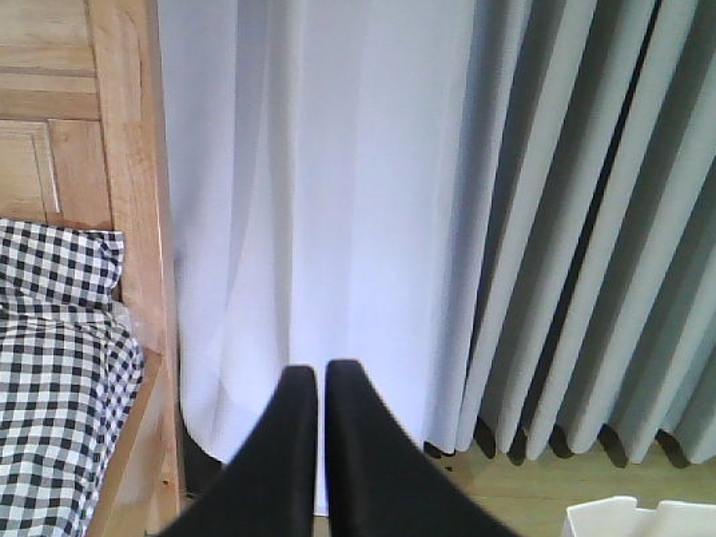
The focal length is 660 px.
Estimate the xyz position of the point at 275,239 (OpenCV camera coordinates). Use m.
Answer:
(-0.118, -0.041, 0.949)

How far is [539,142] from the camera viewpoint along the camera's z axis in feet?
3.365

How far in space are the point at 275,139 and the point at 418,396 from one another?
475 mm

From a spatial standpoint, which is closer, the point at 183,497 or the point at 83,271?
the point at 83,271

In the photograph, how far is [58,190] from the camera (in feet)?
2.701

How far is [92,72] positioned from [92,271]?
249mm

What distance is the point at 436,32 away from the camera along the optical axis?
853 mm

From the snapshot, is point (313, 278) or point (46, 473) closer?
point (46, 473)

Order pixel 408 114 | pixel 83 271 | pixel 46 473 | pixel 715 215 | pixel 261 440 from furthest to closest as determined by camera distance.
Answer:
pixel 715 215 > pixel 408 114 > pixel 83 271 > pixel 46 473 > pixel 261 440

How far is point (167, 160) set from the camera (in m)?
0.860

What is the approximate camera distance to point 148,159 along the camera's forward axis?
2.616 feet

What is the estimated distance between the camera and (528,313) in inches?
48.13

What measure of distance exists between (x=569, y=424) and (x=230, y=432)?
71.4 centimetres

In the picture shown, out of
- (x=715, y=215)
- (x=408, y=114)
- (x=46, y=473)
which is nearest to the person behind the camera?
(x=46, y=473)

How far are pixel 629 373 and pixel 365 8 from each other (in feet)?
3.009

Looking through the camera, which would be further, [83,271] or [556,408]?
[556,408]

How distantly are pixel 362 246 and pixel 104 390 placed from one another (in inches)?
16.48

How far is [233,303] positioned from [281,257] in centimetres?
12.1

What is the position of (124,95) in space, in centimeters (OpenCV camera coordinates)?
(-27.2, -20.2, 75.6)

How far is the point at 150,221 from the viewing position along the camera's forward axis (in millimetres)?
841

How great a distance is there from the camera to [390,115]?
903 mm

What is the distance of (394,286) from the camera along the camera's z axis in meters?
1.007

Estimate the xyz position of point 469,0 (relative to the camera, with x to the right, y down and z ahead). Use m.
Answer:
(0.140, -0.338, 0.837)
